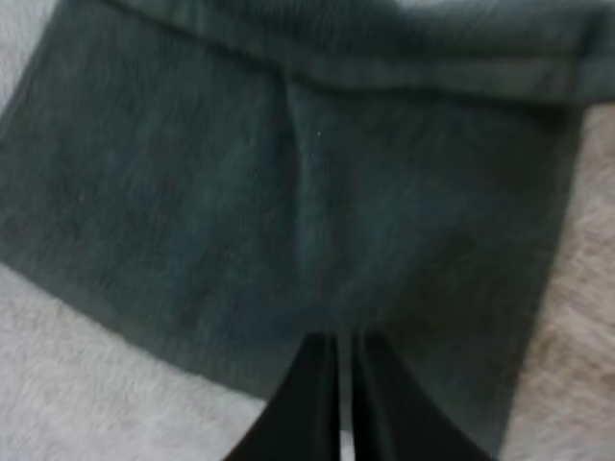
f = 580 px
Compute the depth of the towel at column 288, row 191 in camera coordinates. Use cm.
28.4cm

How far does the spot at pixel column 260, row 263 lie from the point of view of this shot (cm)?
28.5cm

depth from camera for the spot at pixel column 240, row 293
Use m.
0.286m

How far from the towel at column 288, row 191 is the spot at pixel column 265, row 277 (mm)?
43mm

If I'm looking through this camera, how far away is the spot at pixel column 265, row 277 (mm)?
284mm

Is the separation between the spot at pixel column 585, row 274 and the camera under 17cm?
No

